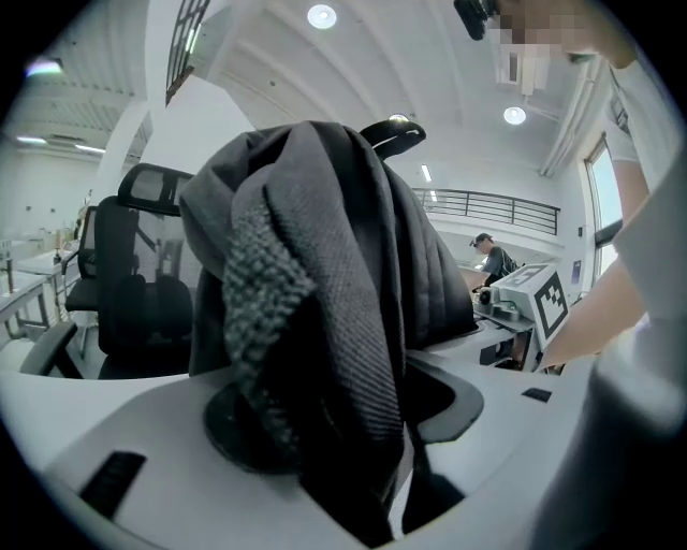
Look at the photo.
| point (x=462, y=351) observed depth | 0.11 m |
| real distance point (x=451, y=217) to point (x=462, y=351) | 4.75 m |
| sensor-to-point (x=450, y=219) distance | 3.71 m |
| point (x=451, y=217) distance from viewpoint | 3.70 m |
